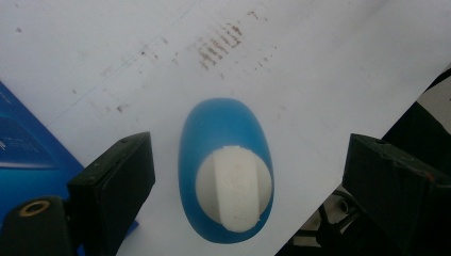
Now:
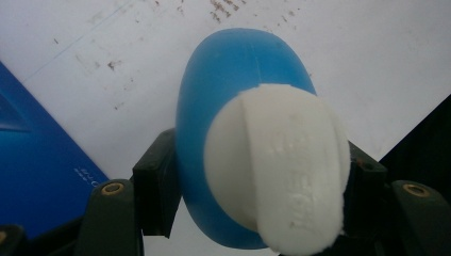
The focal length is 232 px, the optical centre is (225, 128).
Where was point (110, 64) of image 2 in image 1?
[118, 108]
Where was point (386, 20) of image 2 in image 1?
[343, 61]
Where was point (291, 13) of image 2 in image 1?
[265, 59]
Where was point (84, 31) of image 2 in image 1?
[97, 82]
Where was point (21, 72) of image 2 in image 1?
[46, 118]
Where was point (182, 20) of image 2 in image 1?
[177, 70]
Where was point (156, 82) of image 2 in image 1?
[157, 121]
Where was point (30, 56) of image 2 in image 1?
[53, 104]
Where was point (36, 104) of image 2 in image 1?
[58, 144]
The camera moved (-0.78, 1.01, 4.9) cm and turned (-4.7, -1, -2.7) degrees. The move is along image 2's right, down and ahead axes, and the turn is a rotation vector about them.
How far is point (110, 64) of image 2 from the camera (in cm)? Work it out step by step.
Match in image 1: (118, 108)
Lens distortion: small
Without the rotation = (118, 108) rotated by (4.7, 1, 2.7) degrees = (123, 84)
Shift in y = 84 - 64 = 20 px
Pixels from centre = 84 - 128 = -44 px
Depth = (focal length * move down - pixels from centre * move ahead) / shift = (232 * 1.01 - (-44) * 4.9) / 20 = (234.32 - (-215.6)) / 20 = 449.92 / 20 = 22.5 cm
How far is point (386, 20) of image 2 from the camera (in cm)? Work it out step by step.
Match in image 1: (343, 61)
Lens distortion: small
Without the rotation = (343, 61) rotated by (4.7, 1, 2.7) degrees = (355, 45)
Shift in x = 355 - 386 = -31 px
Pixels from centre = 355 - 225 = 130 px
Depth = (focal length * move right - pixels from centre * move ahead) / shift = (232 * (-0.78) - 130 * 4.9) / (-31) = (-180.96 - 637) / (-31) = -817.96 / (-31) = 26.4 cm
